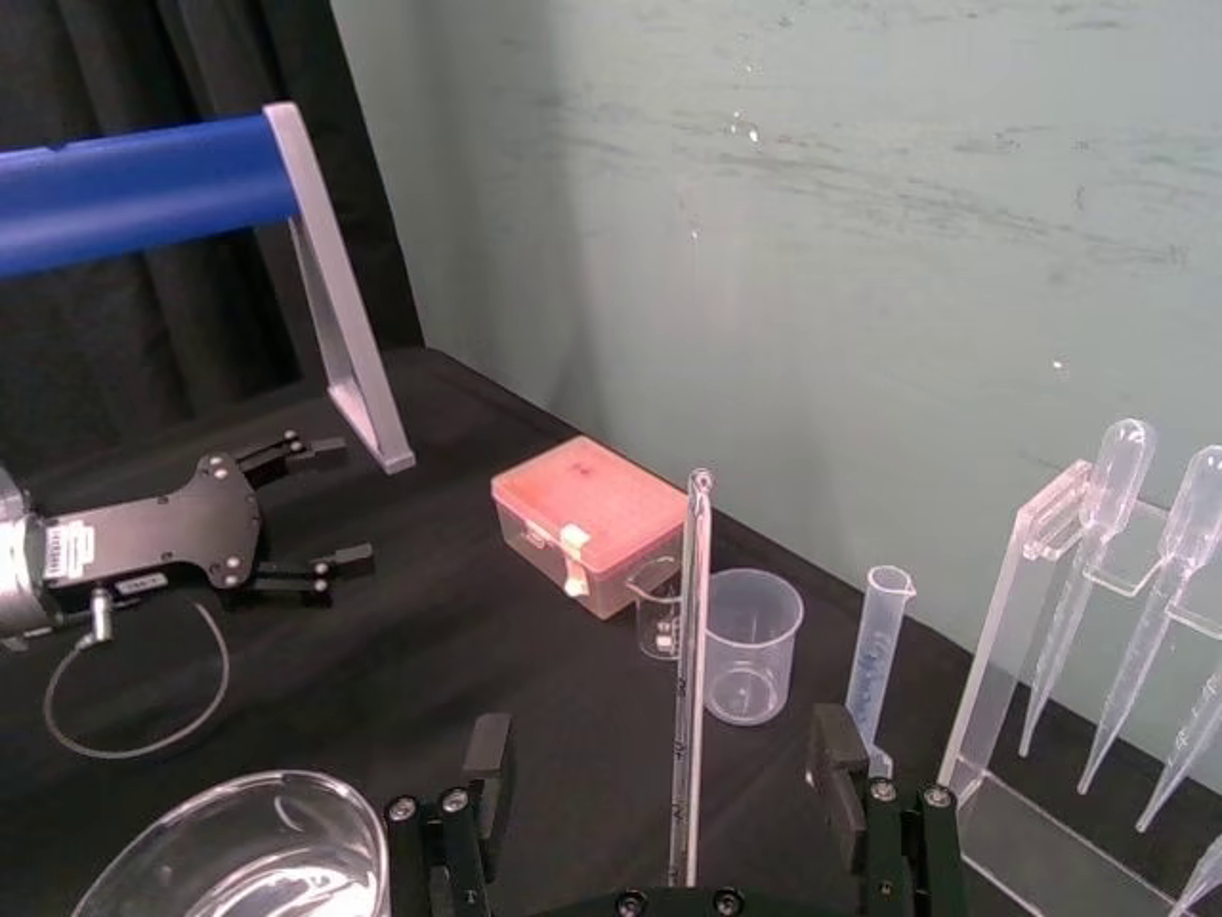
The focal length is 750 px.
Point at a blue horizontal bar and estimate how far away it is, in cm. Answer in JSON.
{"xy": [111, 195], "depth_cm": 48.7}
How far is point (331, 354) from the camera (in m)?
0.707
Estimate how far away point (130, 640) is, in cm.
49.0
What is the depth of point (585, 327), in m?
1.094
